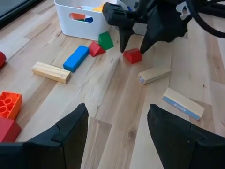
> The blue bar located at (76, 57) to the green block located at (105, 39), how far, in m?
0.093
> Can you tell how far the red wedge located at (95, 48) is from the camera, in m?
0.360
> Compute the depth of the blue bar located at (76, 57) in camera coordinates. Use m.
0.333
> Which is nearer to us in this shot, the green block located at (105, 39) or point (51, 106)?
point (51, 106)
> Give the depth of the white tub located at (80, 19) relative to the camera. Use m.
0.377
